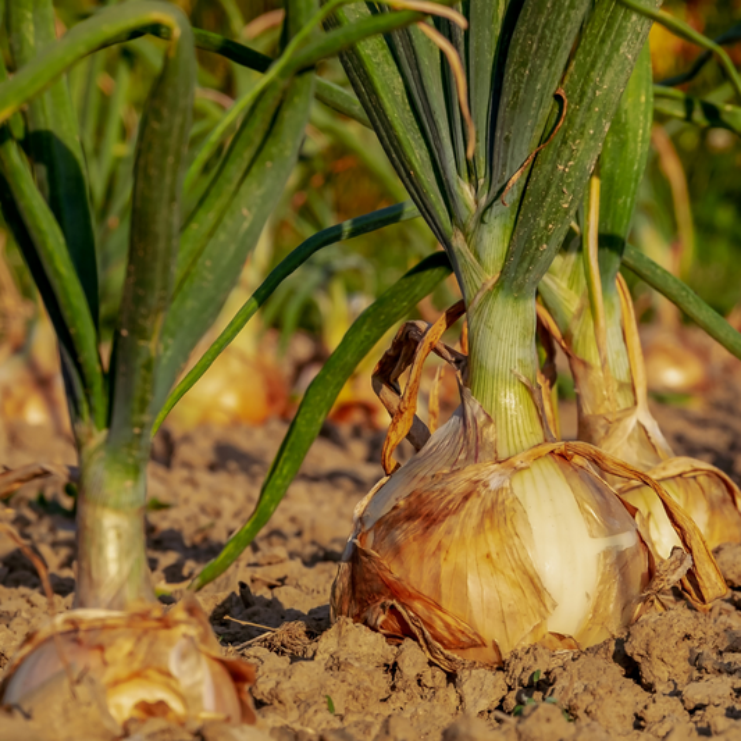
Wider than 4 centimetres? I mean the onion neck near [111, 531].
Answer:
no
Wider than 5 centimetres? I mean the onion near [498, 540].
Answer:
yes
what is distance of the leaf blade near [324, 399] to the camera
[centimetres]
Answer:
45.7 centimetres
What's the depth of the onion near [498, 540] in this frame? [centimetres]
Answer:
38.6 centimetres
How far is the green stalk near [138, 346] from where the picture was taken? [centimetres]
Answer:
33.4 centimetres
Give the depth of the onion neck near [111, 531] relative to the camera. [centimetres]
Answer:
34.9 centimetres
